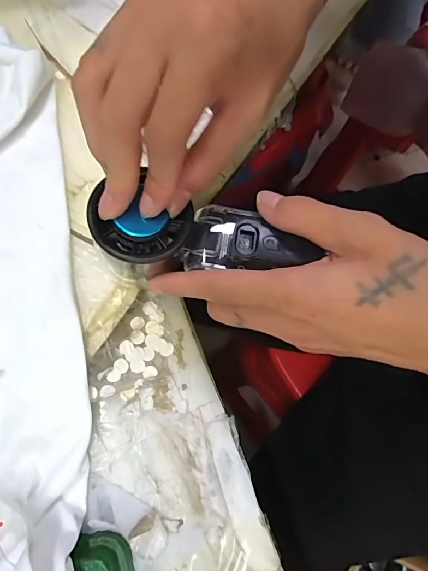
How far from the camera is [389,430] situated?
0.52 meters

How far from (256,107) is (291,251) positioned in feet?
0.25

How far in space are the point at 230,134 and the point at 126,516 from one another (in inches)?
8.73

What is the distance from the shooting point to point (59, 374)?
8.97 inches

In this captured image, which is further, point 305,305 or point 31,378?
point 31,378

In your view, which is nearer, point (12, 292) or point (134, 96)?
point (134, 96)

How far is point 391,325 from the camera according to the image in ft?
0.65

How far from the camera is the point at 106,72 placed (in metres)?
0.17

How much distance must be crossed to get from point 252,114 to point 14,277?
0.17 meters

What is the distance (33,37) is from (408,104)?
0.58 meters

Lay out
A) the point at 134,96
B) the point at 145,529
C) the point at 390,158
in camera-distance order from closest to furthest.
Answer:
the point at 134,96
the point at 145,529
the point at 390,158

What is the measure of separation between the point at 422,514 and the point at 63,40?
1.936 ft

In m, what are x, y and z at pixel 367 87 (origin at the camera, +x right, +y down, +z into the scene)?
(0.247, -0.326, 0.702)

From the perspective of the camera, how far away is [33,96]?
270mm

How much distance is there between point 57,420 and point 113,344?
0.06m

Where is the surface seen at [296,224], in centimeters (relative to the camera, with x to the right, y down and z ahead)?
(4.3, -3.2, 22.1)

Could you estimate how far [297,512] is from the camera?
1.620 feet

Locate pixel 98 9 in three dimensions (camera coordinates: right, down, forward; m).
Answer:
(-0.100, -0.233, 0.334)

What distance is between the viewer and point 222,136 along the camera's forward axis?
197 millimetres

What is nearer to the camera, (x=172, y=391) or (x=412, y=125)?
(x=172, y=391)

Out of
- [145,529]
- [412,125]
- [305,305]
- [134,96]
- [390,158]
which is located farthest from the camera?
[390,158]

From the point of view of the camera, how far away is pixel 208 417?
0.25m

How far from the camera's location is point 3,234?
0.25 meters
